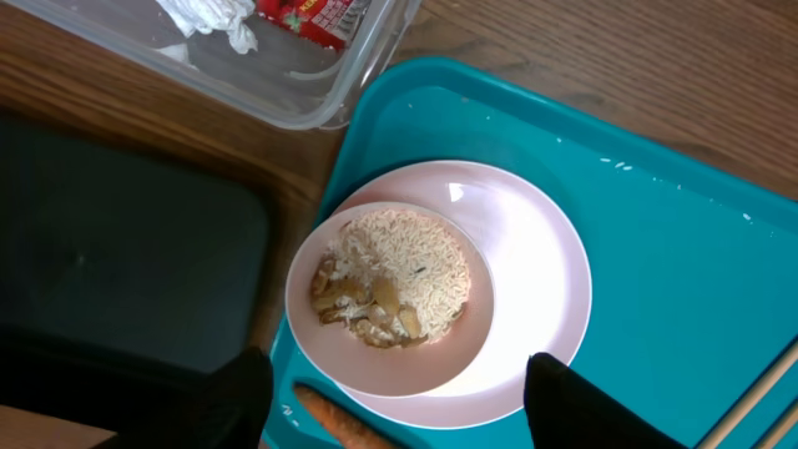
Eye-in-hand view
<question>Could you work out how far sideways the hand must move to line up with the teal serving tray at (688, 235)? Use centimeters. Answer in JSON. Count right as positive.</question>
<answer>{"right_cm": 19.6}</answer>
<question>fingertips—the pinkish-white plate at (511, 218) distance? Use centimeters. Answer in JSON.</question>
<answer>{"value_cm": 18.5}</answer>
